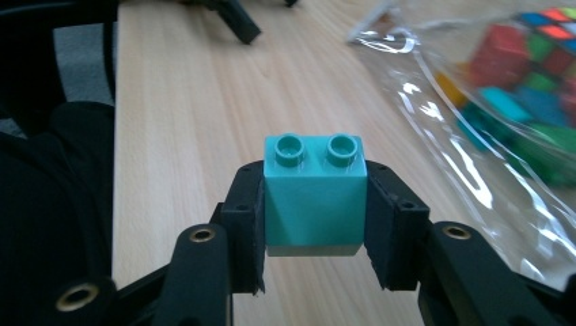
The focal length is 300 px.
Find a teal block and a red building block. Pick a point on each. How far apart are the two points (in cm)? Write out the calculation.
Teal block: at (314, 166), depth ≈ 9.1 cm
Red building block: at (500, 60), depth ≈ 22.7 cm
Offset across the image ≈ 17.6 cm
Depth offset = 22.7 - 9.1 = 13.6 cm
Distance = √(offset across the image² + depth offset²) = √(17.6² + 13.6²) = 22.2 cm
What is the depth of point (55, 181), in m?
0.23
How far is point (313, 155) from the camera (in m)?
0.09
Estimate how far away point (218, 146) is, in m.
0.21
